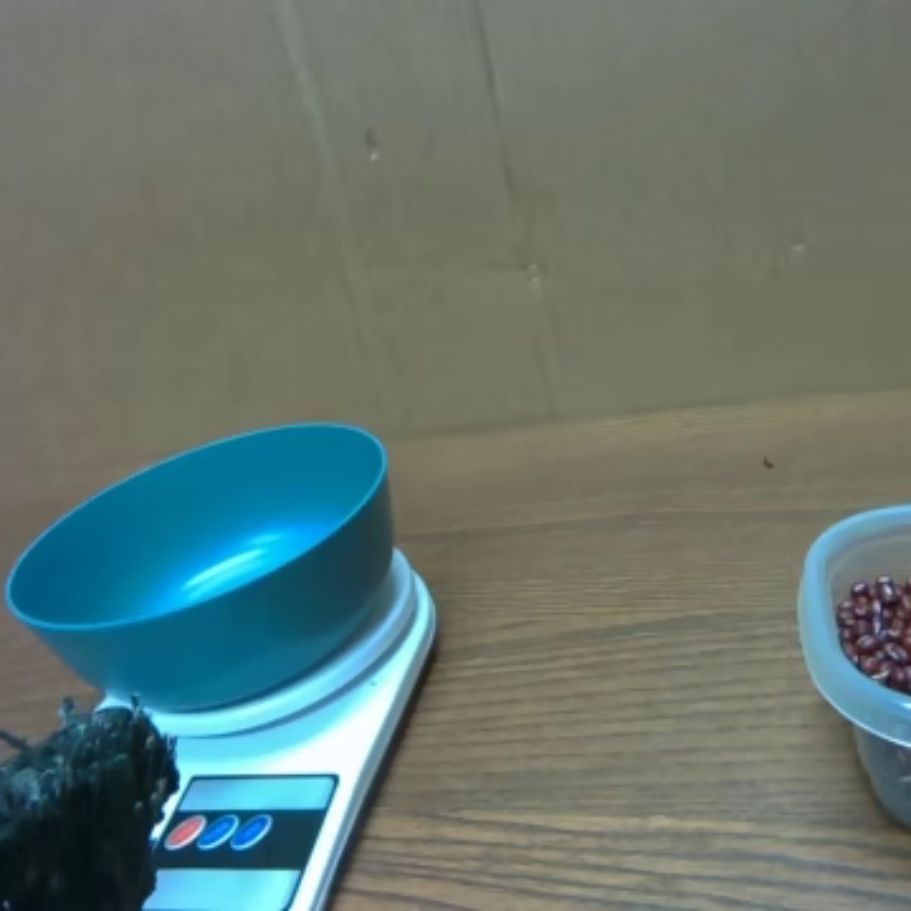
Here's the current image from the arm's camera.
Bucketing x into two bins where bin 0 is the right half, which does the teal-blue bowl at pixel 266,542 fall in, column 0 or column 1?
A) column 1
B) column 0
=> A)
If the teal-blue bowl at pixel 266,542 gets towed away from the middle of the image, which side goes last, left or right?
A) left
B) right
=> B)
